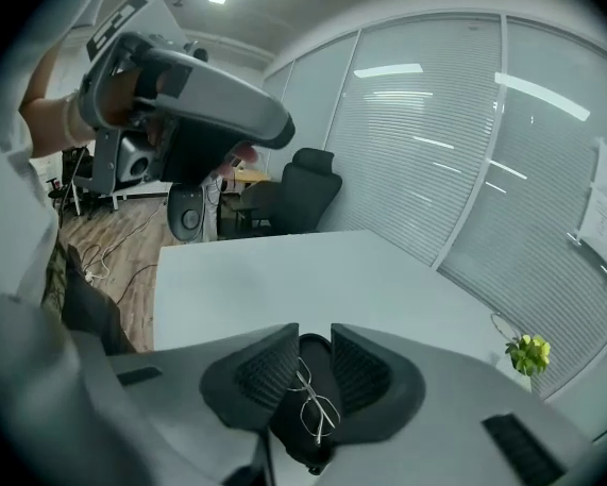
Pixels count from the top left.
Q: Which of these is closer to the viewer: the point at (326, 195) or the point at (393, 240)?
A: point at (393, 240)
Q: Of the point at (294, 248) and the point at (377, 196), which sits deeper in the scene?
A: point at (377, 196)
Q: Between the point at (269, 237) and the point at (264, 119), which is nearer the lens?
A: point at (264, 119)
